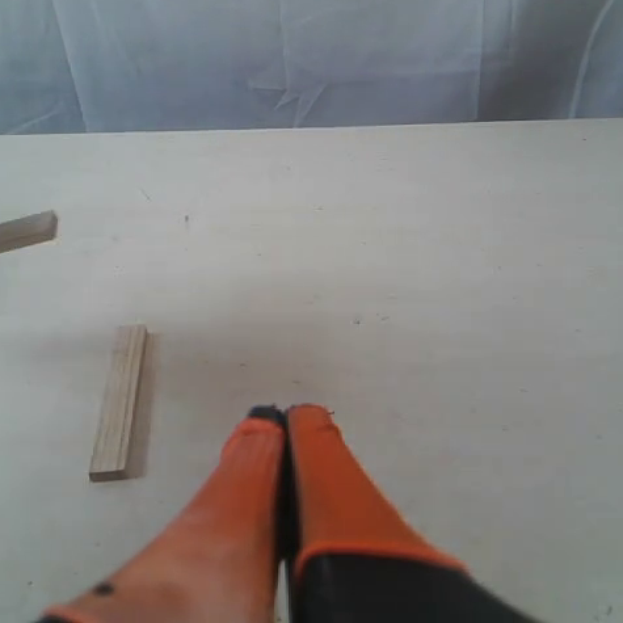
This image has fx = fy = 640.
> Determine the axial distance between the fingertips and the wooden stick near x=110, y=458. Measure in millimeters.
about 171 mm
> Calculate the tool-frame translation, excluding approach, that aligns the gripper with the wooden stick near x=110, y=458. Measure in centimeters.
left 8.7 cm and down 12.3 cm
